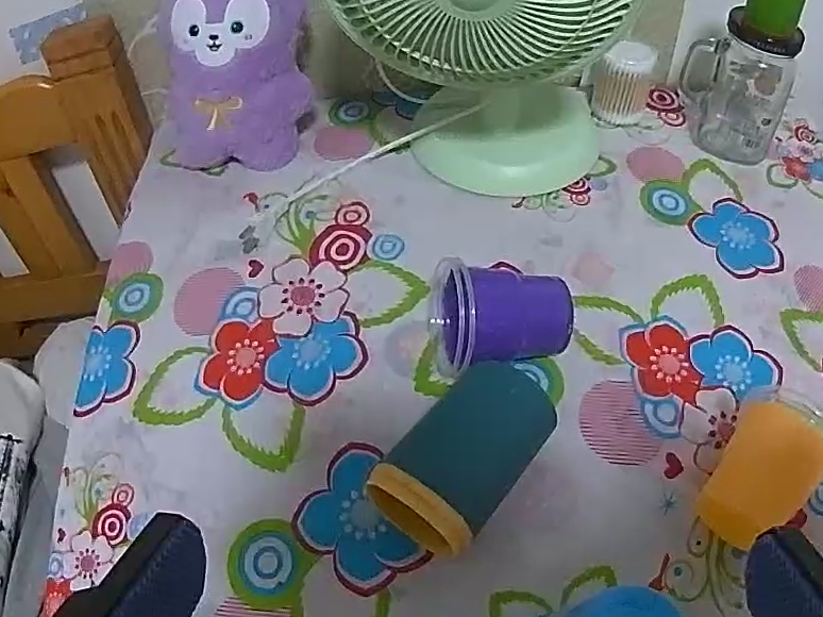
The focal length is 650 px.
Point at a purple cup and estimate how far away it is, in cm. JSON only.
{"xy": [503, 312], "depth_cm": 39.5}
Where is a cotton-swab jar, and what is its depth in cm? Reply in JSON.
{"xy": [625, 83], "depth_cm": 57.1}
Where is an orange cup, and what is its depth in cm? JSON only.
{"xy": [769, 471], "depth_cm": 33.8}
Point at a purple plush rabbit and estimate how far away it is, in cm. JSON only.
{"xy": [232, 49], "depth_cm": 48.0}
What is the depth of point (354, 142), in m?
0.587
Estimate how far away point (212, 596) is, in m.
0.343
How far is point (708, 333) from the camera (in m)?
0.462
